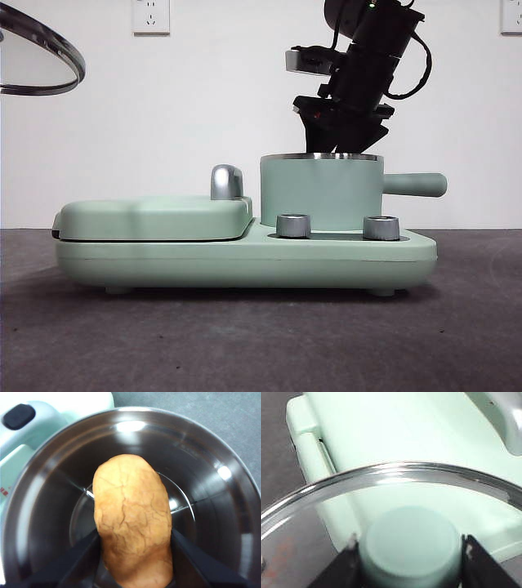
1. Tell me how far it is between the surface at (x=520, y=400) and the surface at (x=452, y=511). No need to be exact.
17 centimetres
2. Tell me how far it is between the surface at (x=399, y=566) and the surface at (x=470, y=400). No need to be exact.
30 centimetres
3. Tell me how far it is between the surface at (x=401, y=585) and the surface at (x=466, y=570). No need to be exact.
2 centimetres
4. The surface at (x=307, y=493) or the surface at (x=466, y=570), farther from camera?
the surface at (x=307, y=493)
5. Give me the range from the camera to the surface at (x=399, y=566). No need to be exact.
11 centimetres
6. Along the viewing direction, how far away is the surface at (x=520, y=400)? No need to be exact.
33 centimetres
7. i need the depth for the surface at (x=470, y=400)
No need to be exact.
38 centimetres
